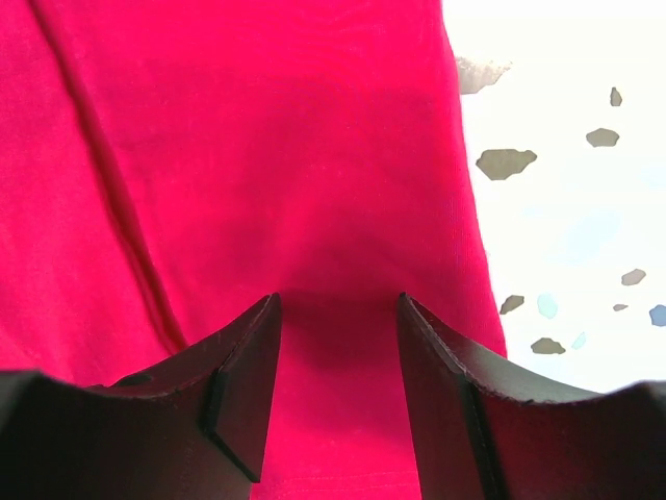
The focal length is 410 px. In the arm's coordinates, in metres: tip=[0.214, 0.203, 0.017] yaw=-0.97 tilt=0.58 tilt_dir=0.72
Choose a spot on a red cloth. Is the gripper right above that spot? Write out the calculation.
Red cloth: at (206, 156)
Going straight down, the gripper lands at: (339, 295)
Offset right in the image ≈ -0.046 m
Offset up in the image ≈ 0.052 m
Image right, in the arm's axes = (cos(yaw), sin(yaw)) = (cos(-0.97), sin(-0.97)) = (0.565, -0.825)
Image up, in the arm's axes = (-sin(yaw), cos(yaw)) = (0.825, 0.565)
Move = offset right * image right + offset up * image up = -0.046 * (0.565, -0.825) + 0.052 * (0.825, 0.565) = (0.017, 0.067) m
Target = tip + move = (0.214, 0.203) + (0.017, 0.067) = (0.231, 0.270) m
Distance to move = sqrt(0.017^2 + 0.067^2) = 0.069 m
Lined up (within 0.02 m)? 0.069 >= 0.02, so no
